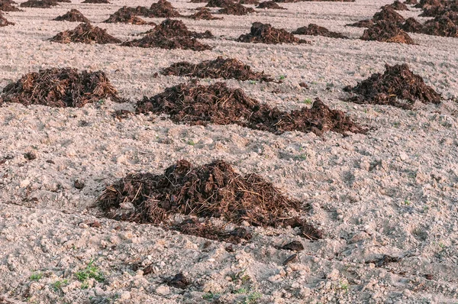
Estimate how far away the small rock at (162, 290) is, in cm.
466.4
